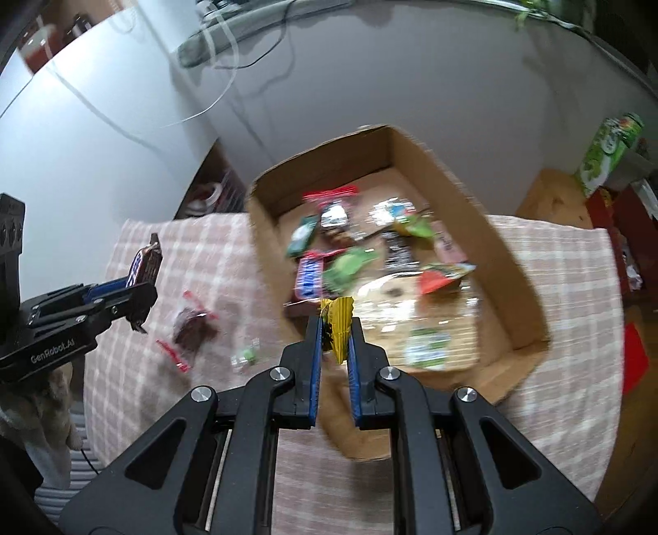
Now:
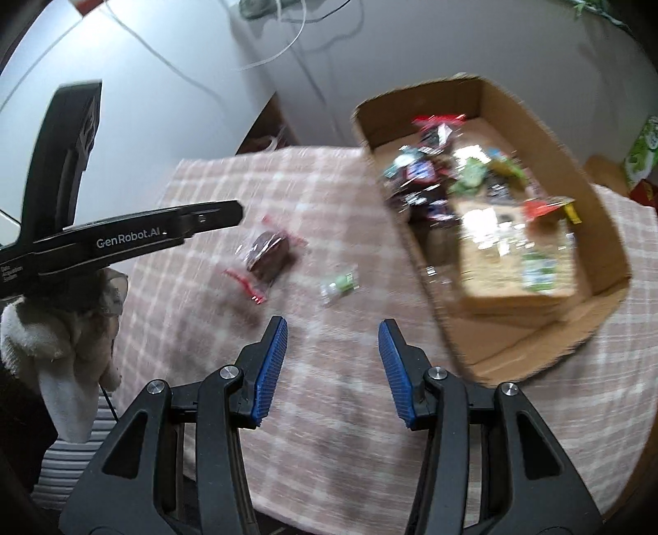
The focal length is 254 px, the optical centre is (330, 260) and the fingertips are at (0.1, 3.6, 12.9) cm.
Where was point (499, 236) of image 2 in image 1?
[385, 313]
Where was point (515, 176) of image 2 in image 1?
[416, 236]
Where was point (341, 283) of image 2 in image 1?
[247, 354]
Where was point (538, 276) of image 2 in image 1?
[427, 352]
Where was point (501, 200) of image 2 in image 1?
[401, 265]
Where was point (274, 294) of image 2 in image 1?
[199, 360]
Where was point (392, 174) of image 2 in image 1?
[288, 250]
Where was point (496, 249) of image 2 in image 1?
[380, 327]
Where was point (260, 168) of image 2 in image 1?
[186, 238]
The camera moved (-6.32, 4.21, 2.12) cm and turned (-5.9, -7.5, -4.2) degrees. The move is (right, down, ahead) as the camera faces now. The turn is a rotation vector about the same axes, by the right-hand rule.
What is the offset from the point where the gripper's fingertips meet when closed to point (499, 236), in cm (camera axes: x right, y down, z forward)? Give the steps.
In image 1: (385, 313)
Lens distortion: too large to triangulate
Estimated depth ≈ 15.6 cm
Right of the camera ≈ 12.5 cm
Down from the camera ≈ -1.8 cm
Offset = (right, down, depth) − fingertips = (12.5, -1.8, 15.6) − (0.1, 3.6, 12.9) = (12.4, -5.4, 2.7) cm
Between the fingers? no
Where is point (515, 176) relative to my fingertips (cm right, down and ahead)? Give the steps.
In image 1: (416, 236)
Lens distortion: too large to triangulate
Estimated depth ≈ 18.3 cm
Right of the camera ≈ 17.5 cm
Down from the camera ≈ -7.9 cm
Offset = (right, down, depth) − fingertips = (17.5, -7.9, 18.3) − (0.1, 3.6, 12.9) = (17.4, -11.5, 5.4) cm
Between the fingers? no
